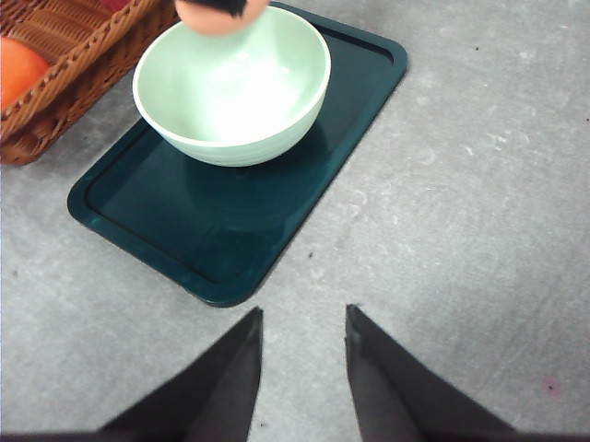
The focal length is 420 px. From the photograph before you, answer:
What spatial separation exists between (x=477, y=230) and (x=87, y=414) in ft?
0.88

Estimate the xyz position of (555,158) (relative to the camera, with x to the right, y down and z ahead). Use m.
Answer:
(0.183, -0.044, 0.305)

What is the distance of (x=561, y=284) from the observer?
0.857ft

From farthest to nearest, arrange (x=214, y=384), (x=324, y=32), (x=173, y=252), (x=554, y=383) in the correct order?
(x=324, y=32)
(x=173, y=252)
(x=554, y=383)
(x=214, y=384)

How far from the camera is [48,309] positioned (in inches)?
10.80

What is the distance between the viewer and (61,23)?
0.41m

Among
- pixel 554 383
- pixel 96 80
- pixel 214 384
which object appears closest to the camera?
pixel 214 384

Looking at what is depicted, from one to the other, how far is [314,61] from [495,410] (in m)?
0.25

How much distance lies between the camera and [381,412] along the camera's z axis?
85 mm

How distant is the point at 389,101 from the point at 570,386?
0.759ft

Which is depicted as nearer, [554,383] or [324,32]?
[554,383]

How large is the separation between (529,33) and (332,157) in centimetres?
21.9

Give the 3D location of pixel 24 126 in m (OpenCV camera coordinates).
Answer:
(-0.200, -0.067, 0.300)

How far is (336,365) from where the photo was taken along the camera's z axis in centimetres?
24.8

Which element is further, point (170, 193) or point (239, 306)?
point (170, 193)

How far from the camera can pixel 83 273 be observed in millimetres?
285

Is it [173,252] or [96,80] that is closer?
[173,252]

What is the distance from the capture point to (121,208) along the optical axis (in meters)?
0.30

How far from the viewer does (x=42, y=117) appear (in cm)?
31.1

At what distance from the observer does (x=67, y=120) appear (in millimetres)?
339

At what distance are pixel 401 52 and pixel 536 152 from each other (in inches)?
5.34

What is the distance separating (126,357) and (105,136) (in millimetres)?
183

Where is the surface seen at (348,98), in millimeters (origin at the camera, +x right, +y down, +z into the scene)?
(37, -99, 340)
